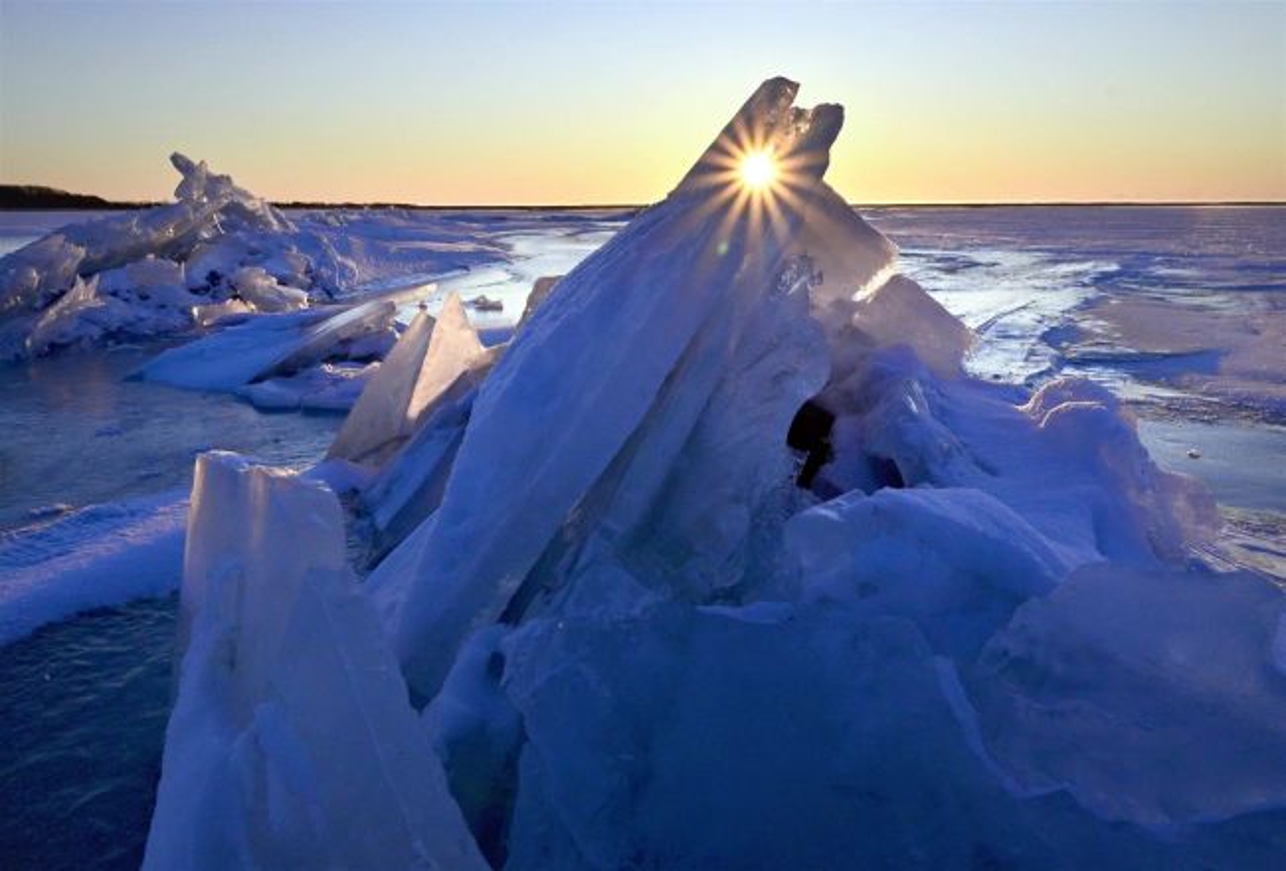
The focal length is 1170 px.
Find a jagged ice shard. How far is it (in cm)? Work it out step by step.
Position in the image: (626, 377)
Opposite edges: (400, 656), (839, 109)
Size in pixels = √((839 - 400)² + (656 - 109)²) = 701 px
Physical size ≈ 124.6 cm
Distance = focal length × physical size / size in pixels = 1170 × 124.6 / 701 = 208.0 cm
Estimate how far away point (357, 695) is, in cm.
151.8
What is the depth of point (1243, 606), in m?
1.614
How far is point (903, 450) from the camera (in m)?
2.341
